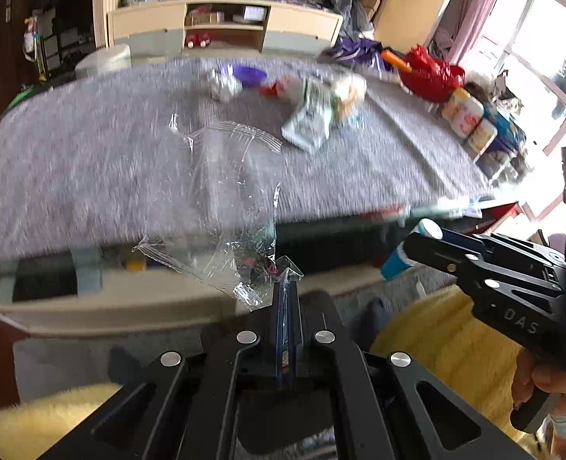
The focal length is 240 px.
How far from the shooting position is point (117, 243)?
6.19 inches

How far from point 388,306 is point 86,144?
72.4cm

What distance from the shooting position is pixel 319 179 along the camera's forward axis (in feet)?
0.78

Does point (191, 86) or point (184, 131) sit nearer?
point (184, 131)

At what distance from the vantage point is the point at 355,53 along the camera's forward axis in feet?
4.31

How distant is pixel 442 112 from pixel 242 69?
1.717 feet

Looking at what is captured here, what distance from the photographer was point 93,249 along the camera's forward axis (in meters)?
0.15

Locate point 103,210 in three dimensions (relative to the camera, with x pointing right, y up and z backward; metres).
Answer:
(-0.155, 0.016, -0.168)

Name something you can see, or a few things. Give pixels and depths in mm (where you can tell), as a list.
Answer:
- bench (89, 164): 190 mm
- clear plastic bag (227, 211)

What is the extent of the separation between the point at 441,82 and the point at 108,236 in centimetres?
72.6

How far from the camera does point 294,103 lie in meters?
0.29

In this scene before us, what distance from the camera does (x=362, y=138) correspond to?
30.1 centimetres

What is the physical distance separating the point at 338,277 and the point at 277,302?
0.48 metres

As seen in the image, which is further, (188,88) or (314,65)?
(314,65)

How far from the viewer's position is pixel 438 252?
123 millimetres

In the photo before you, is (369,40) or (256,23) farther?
(369,40)

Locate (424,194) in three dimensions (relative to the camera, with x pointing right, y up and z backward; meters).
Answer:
(0.177, 0.044, -0.265)

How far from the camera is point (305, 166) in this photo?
242mm
